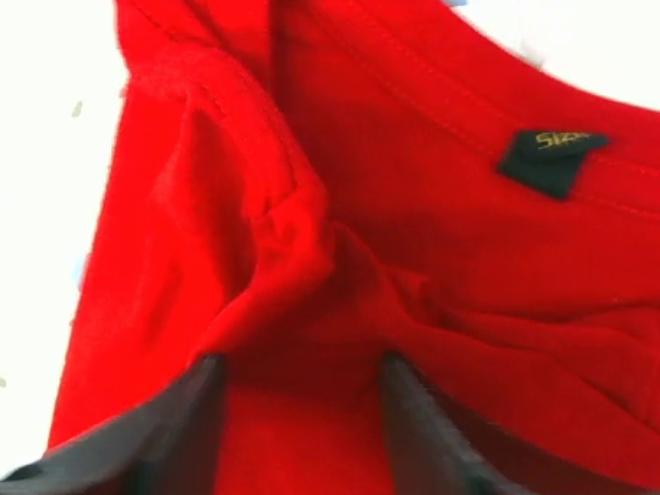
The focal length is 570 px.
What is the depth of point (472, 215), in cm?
13.4
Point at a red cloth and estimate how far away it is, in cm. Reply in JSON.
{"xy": [311, 217], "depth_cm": 12.6}
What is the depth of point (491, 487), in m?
0.067
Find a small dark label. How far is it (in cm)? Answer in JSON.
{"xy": [545, 159], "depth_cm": 12.3}
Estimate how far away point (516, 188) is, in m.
0.129
